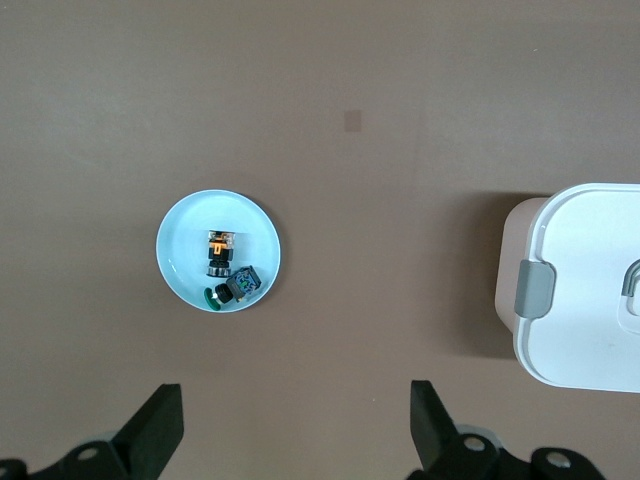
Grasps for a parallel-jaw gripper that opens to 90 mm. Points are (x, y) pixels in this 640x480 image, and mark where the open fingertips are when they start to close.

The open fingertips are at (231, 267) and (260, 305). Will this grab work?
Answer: No

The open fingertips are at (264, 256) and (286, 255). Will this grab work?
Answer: Yes

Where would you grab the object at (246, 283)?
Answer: [[241, 262], [253, 307]]

